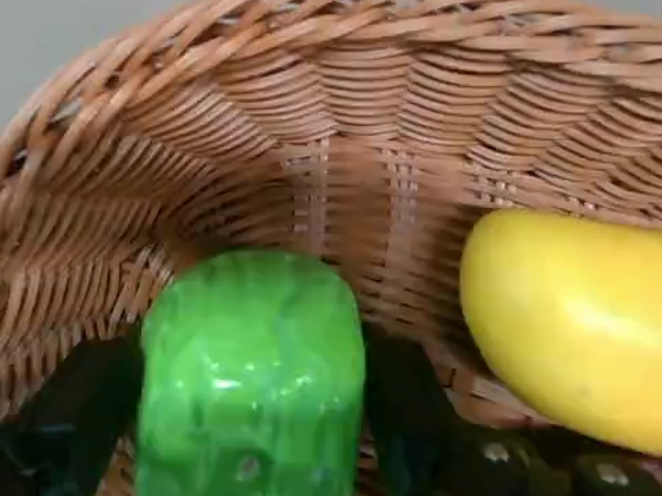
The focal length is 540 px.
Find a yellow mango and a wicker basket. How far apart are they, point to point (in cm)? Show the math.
Yellow mango: at (600, 319), depth ≈ 13.5 cm
Wicker basket: at (342, 117), depth ≈ 16.6 cm
Gap across the image ≈ 8.3 cm
Depth gap = 16.6 - 13.5 = 3.1 cm
Total distance = √(gap across the image² + depth gap²) = √(8.3² + 3.1²) = 8.9 cm
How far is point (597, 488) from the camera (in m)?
0.082
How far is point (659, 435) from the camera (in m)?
0.137
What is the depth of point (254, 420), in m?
0.110
